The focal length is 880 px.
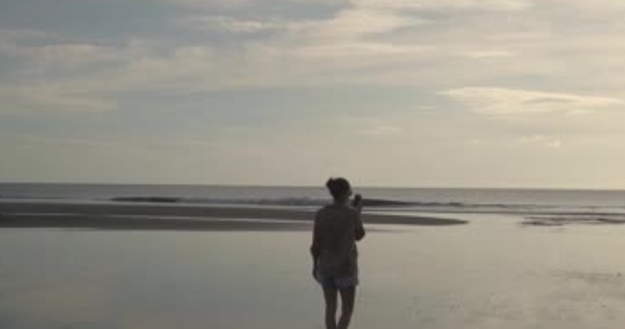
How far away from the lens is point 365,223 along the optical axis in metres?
44.0

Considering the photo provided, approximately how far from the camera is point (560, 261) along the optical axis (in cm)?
2270

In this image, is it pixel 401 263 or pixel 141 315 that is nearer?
pixel 141 315

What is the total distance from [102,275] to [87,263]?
8.99 feet

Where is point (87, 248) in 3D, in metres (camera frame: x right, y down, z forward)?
(-6.20, 2.32, 24.11)

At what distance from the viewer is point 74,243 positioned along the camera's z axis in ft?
85.8

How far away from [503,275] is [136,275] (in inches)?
304

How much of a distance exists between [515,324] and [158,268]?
29.8ft

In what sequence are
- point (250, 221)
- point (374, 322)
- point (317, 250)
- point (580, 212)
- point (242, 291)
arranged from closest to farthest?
point (317, 250) < point (374, 322) < point (242, 291) < point (250, 221) < point (580, 212)

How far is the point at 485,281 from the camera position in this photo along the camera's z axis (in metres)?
17.6

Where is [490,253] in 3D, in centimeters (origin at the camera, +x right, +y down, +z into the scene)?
(503, 253, 2463)

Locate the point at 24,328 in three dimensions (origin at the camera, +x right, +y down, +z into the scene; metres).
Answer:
(-3.70, 2.10, 11.19)

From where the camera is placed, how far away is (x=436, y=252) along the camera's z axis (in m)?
24.7

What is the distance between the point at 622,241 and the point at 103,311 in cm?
2401

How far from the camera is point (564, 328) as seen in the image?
11.9m

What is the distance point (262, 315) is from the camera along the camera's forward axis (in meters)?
12.7

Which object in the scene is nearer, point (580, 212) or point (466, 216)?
point (466, 216)

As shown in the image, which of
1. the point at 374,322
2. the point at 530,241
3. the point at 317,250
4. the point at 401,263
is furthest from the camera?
the point at 530,241

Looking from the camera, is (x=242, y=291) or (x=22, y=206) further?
(x=22, y=206)

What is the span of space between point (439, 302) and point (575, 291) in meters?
3.29

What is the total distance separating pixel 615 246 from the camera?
1134 inches

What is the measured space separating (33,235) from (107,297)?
16.4 metres

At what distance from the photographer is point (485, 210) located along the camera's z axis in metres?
70.5
